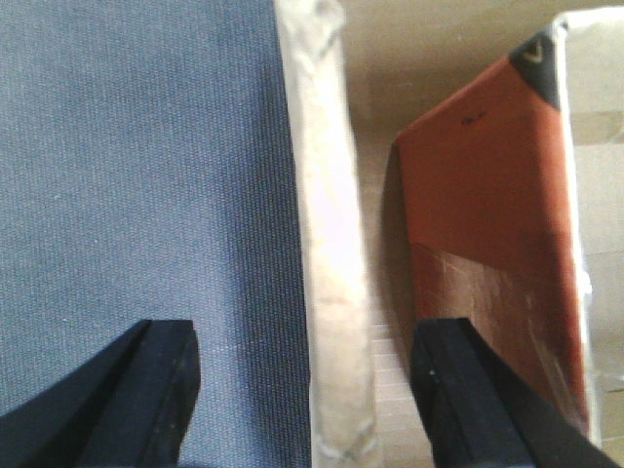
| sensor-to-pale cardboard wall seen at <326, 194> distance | 80 mm |
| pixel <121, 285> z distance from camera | 256 mm |
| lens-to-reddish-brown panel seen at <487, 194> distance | 132 mm |
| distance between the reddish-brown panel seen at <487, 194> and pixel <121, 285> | 196 mm |
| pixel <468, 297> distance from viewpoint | 153 mm |
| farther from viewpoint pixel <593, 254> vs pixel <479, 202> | pixel <593, 254> |
